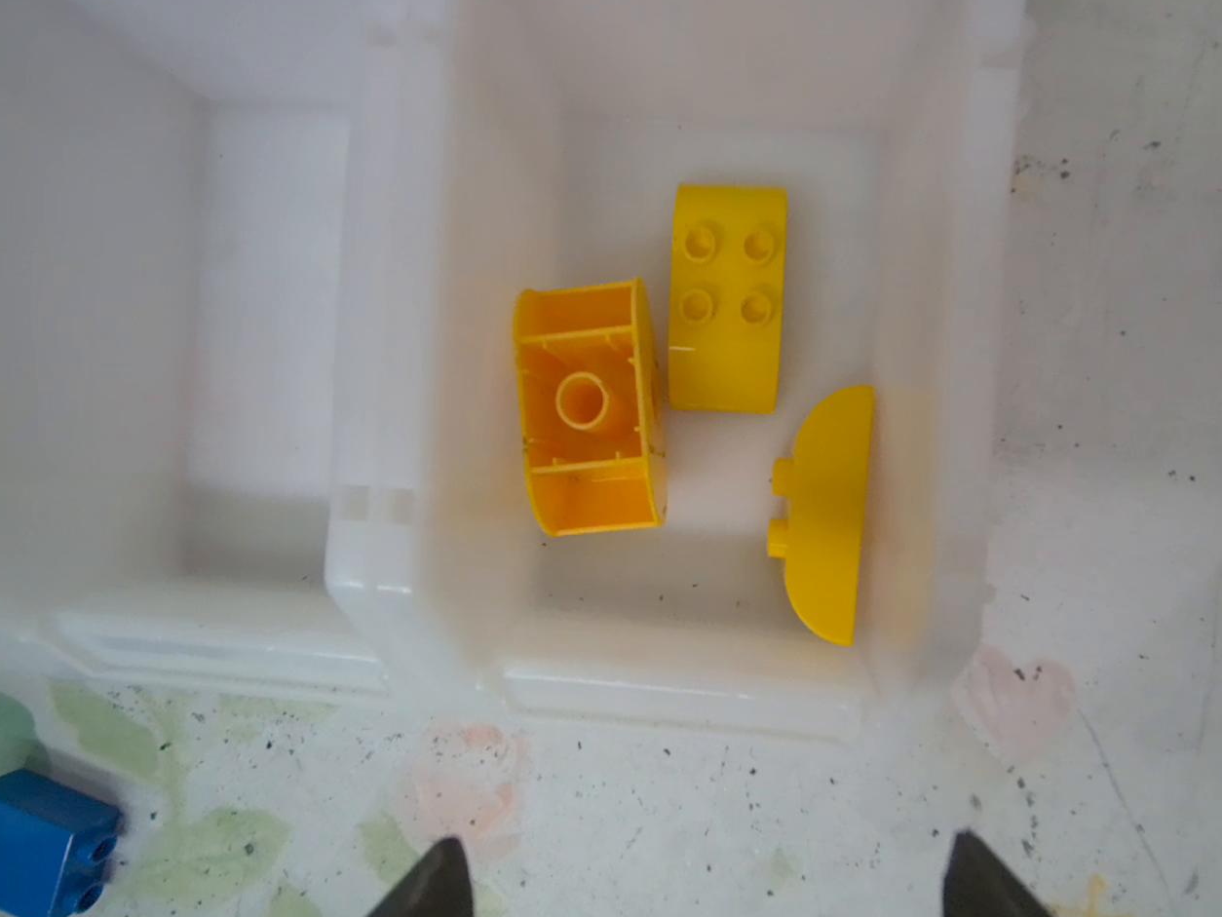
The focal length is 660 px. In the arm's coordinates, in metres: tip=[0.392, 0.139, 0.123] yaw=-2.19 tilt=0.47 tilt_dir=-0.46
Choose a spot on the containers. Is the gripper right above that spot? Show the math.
Containers: at (679, 690)
Where the gripper would land: (735, 698)
Offset right in the picture ~ -0.015 m
Offset up in the picture ~ 0.002 m
Picture right, in the arm's axes = (cos(yaw), sin(yaw)) = (cos(-2.19), sin(-2.19)) = (-0.580, -0.814)
Picture up, in the arm's axes = (-sin(yaw), cos(yaw)) = (0.814, -0.580)
Move = offset right * picture right + offset up * picture up = -0.015 * (-0.580, -0.814) + 0.002 * (0.814, -0.580) = (0.010, 0.011) m
Target = tip + move = (0.392, 0.139) + (0.010, 0.011) = (0.402, 0.150) m
Distance to move = sqrt(0.010**2 + 0.011**2) = 0.015 m
Lined up (within 0.02 m)? 0.015 < 0.02, so yes
